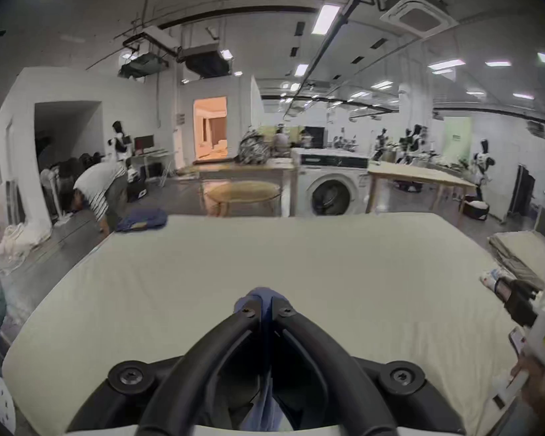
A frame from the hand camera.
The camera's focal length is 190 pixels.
Depth to the spot at column 406, row 202, please. Use a full sentence. The spot at column 406, row 202 lies at roughly 310.2 centimetres from the camera.
which is deeper the spot at column 180, row 240 or the spot at column 149, row 148
Use a full sentence. Of the two, the spot at column 180, row 240 and the spot at column 149, row 148, the farther is the spot at column 149, row 148.
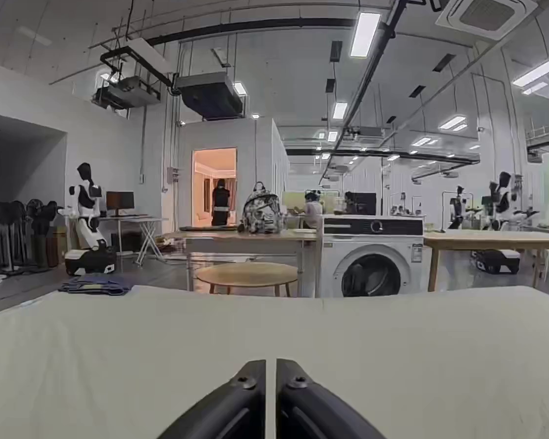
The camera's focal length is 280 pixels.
Depth to the spot at column 171, row 352, please. Use a full sentence. The spot at column 171, row 352 lies at roughly 53.7 centimetres from the camera.
which is deeper the spot at column 138, row 317 or the spot at column 155, row 266
Use a full sentence. Of the two, the spot at column 138, row 317 and the spot at column 155, row 266, the farther is the spot at column 155, row 266.
